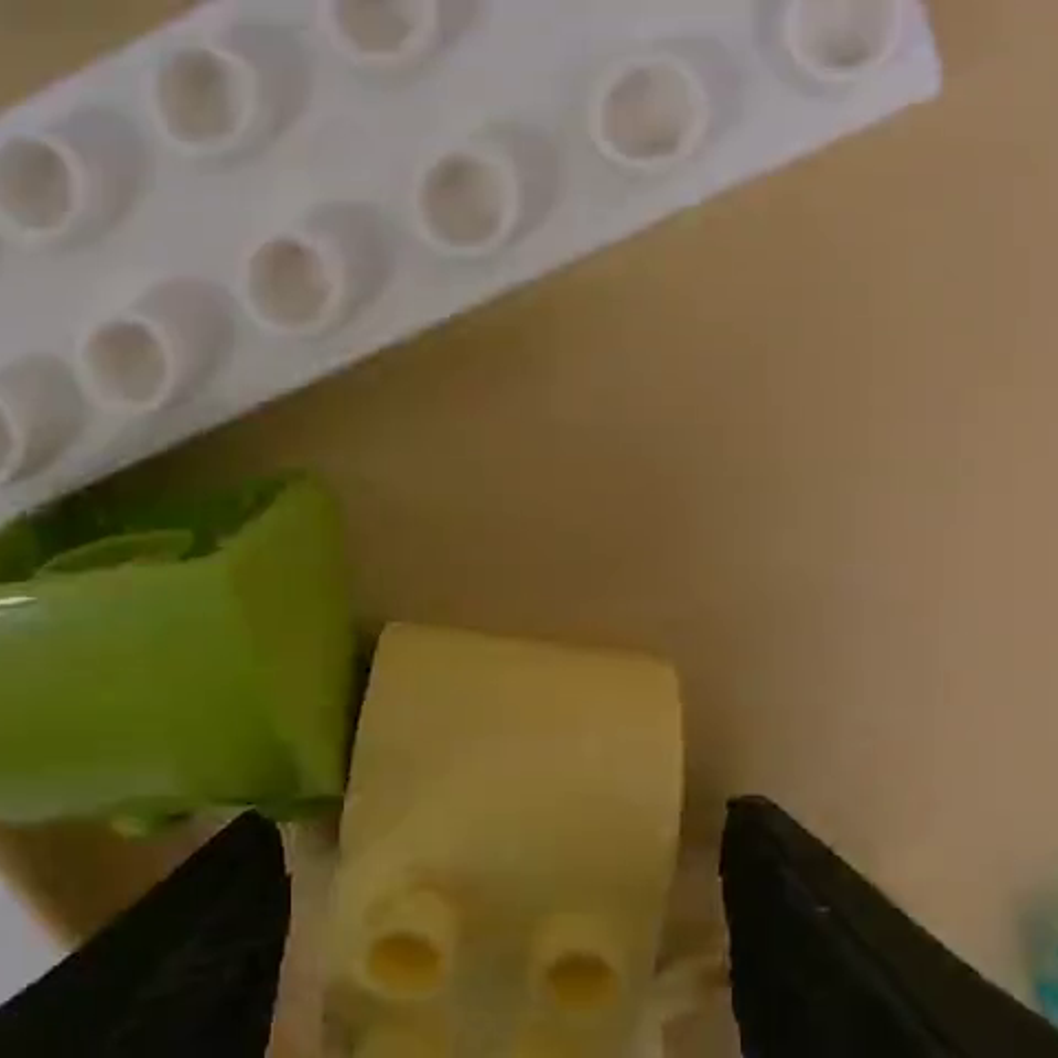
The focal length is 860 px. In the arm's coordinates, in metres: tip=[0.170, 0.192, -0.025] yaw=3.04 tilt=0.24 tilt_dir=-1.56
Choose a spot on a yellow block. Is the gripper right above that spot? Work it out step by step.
Yellow block: at (519, 739)
Going straight down, the gripper lands at: (508, 849)
Gap right in the image ~ 0.002 m
Gap up in the image ~ 0.018 m
Image right, in the arm's axes = (cos(yaw), sin(yaw)) = (cos(3.04), sin(3.04)) = (-0.995, 0.101)
Image up, in the arm's axes = (-sin(yaw), cos(yaw)) = (-0.101, -0.995)
Move = gap right * image right + gap up * image up = 0.002 * (-0.995, 0.101) + 0.018 * (-0.101, -0.995) = (-0.004, -0.018) m
Target = tip + move = (0.170, 0.192) + (-0.004, -0.018) = (0.166, 0.174) m
Length of the move = sqrt((-0.004)**2 + (-0.018)**2) = 0.018 m
Lined up (within 0.02 m)? 0.018 < 0.02, so yes
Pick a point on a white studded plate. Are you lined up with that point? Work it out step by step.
White studded plate: at (378, 199)
Going straight down, the gripper lands at: (508, 849)
Gap right in the image ~ -0.011 m
Gap up in the image ~ 0.067 m
Image right, in the arm's axes = (cos(yaw), sin(yaw)) = (cos(3.04), sin(3.04)) = (-0.995, 0.101)
Image up, in the arm's axes = (-sin(yaw), cos(yaw)) = (-0.101, -0.995)
Move = gap right * image right + gap up * image up = -0.011 * (-0.995, 0.101) + 0.067 * (-0.101, -0.995) = (0.004, -0.068) m
Target = tip + move = (0.170, 0.192) + (0.004, -0.068) = (0.174, 0.124) m
Length of the move = sqrt(0.004**2 + (-0.068)**2) = 0.068 m
Lined up (within 0.02 m)? 0.068 >= 0.02, so no
